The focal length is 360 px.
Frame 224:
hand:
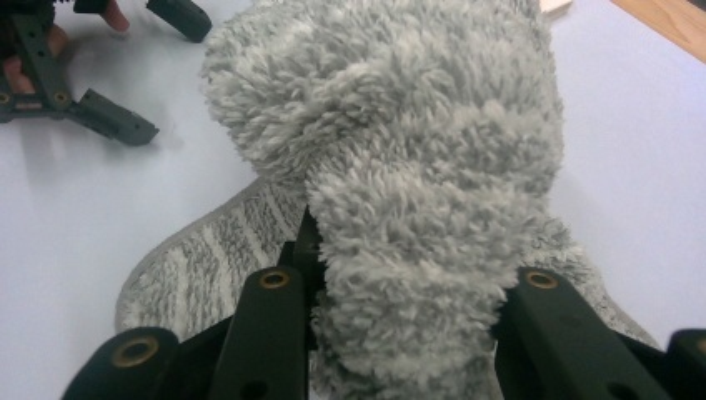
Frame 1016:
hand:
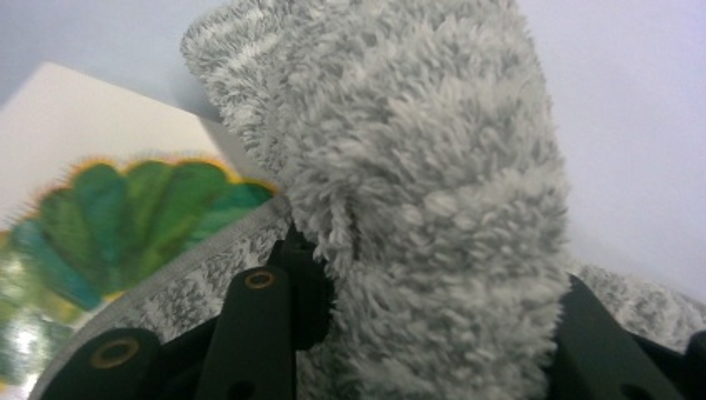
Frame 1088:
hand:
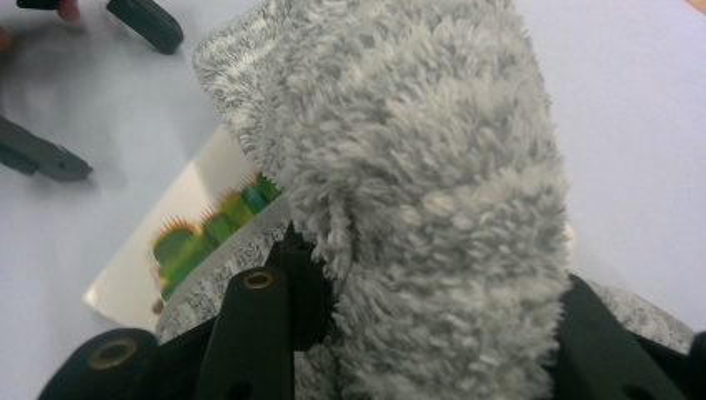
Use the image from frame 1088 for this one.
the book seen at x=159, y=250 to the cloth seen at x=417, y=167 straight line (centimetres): 14
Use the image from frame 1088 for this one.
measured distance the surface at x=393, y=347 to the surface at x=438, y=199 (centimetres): 3
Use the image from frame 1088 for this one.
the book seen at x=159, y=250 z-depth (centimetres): 16
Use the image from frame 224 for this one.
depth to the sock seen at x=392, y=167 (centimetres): 7
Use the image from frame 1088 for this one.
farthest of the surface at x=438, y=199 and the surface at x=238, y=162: surface at x=238, y=162
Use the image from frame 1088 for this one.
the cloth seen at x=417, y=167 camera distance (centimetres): 6
